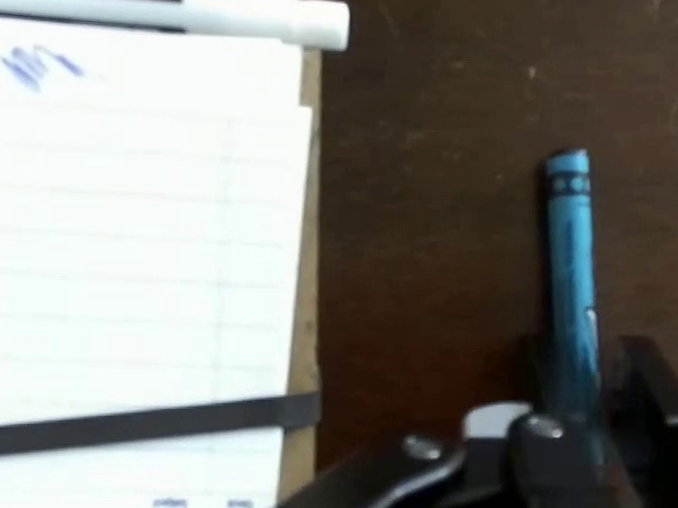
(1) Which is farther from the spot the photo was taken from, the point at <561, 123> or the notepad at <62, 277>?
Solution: point at <561, 123>
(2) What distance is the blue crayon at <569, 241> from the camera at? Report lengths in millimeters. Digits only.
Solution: 169
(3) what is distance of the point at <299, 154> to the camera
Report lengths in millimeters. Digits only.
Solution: 152
